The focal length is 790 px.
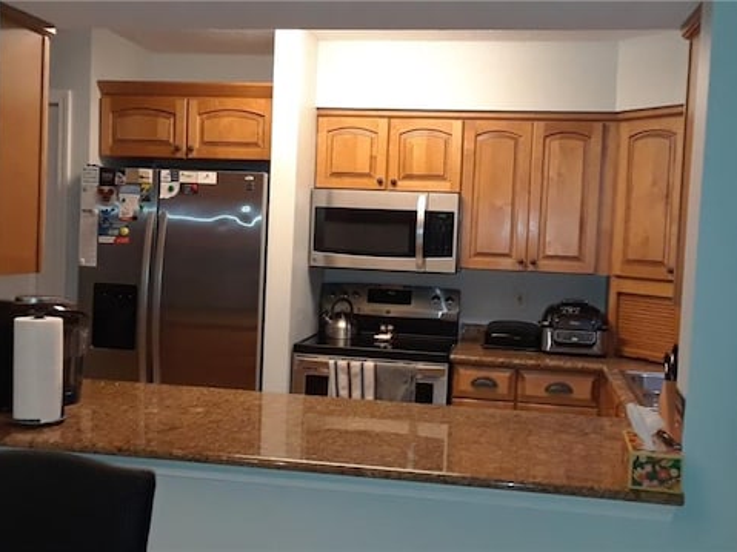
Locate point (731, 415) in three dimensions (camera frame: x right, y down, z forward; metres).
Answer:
(0.82, 0.32, 1.81)

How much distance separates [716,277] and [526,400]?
203cm

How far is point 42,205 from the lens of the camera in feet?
7.98

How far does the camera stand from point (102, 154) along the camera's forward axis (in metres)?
4.21

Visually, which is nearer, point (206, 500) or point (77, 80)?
point (206, 500)

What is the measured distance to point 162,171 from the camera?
383 centimetres

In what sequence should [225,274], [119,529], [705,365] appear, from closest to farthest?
[119,529], [705,365], [225,274]

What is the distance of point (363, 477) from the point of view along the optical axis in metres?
1.89

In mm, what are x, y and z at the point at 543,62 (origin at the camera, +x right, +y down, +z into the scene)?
(881, -1075, 3991)

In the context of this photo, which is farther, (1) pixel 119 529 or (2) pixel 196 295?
(2) pixel 196 295

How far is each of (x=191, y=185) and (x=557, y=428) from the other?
2.22 m

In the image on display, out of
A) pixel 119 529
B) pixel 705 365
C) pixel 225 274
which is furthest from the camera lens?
pixel 225 274

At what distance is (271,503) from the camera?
201cm

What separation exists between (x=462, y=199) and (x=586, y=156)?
25.6 inches

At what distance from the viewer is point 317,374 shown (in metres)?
3.87

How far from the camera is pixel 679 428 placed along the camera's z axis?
1960 mm

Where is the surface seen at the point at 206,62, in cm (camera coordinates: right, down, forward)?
(-92, -122, 452)

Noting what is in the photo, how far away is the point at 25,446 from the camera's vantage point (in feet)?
6.53

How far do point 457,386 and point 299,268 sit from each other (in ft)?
3.19

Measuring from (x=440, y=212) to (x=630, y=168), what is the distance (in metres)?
0.93

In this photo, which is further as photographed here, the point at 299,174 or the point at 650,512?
the point at 299,174

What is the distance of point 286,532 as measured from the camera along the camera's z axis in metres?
2.02

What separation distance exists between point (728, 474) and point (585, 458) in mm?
336
